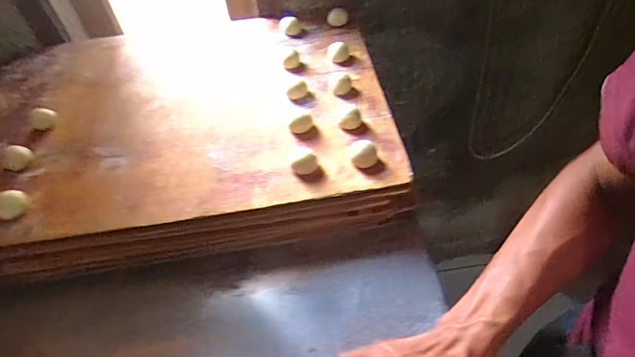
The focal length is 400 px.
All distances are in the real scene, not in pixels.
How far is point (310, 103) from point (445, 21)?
470 millimetres

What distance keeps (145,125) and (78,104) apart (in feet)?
0.381

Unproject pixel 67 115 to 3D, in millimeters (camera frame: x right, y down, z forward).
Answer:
(-349, -88, 556)

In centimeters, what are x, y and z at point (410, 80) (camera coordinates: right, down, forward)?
(21.4, -22.5, 91.2)

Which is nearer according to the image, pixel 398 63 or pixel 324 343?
pixel 324 343

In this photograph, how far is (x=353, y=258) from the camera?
1.510 ft

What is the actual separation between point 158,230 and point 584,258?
42.6 cm

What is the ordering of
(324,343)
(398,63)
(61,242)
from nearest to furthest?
(324,343) < (61,242) < (398,63)

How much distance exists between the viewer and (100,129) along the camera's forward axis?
1.765ft

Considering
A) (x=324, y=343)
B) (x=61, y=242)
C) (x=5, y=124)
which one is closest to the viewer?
(x=324, y=343)

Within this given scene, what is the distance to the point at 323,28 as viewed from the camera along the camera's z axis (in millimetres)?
678

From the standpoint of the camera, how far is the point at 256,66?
0.718 meters

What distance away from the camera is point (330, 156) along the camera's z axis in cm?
47.6

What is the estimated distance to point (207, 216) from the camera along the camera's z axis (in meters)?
0.443

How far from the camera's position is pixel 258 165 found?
48.4 centimetres

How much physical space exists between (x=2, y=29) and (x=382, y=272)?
0.767 metres

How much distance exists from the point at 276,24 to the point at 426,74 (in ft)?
1.316

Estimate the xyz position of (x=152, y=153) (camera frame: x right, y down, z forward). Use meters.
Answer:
(-0.213, -0.033, 0.512)

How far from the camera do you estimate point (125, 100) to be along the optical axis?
59.0 centimetres

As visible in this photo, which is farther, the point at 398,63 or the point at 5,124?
the point at 398,63

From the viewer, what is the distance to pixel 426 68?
0.907 m

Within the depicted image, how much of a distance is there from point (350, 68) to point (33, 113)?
1.500 feet

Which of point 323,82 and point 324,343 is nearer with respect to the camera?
point 324,343
